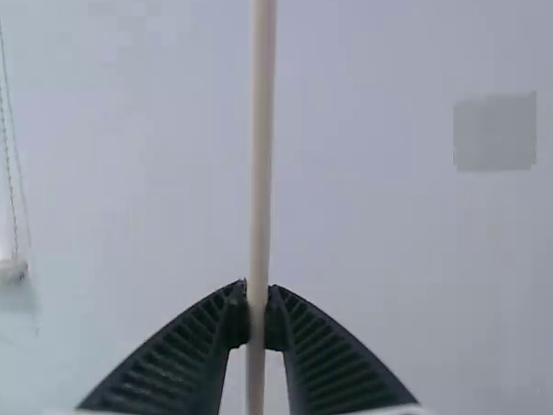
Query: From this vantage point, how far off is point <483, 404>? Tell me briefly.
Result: The depth of point <483, 404> is 16.1 inches.
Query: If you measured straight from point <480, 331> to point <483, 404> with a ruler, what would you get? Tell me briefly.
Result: The real-world distance between point <480, 331> and point <483, 404> is approximately 3.0 inches.
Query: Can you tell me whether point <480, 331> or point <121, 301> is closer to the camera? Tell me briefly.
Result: Of point <480, 331> and point <121, 301>, the lower depth value goes to point <480, 331>.
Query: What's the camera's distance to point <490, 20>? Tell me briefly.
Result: Point <490, 20> lies at roughly 14.1 inches from the camera.
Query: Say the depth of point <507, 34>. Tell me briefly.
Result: Point <507, 34> appears at a camera distance of 14.0 inches.
